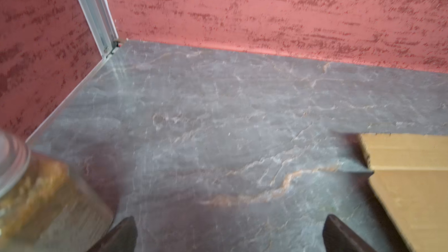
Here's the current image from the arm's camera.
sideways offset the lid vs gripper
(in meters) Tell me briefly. That's 0.108 m to the left.
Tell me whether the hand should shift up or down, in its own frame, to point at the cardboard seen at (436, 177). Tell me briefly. You'd move down.
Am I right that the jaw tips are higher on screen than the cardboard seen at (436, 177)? No.
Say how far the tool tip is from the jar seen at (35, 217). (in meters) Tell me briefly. Something like 0.108 m.
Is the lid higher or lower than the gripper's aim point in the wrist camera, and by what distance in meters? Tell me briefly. Moving 0.028 m up aligns it.
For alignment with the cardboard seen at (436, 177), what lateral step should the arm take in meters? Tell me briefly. From here, 0.262 m to the right.
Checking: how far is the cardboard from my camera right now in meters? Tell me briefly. Looks like 0.237 m.
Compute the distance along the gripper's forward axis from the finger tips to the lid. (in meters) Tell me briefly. About 0.015 m, forward only.
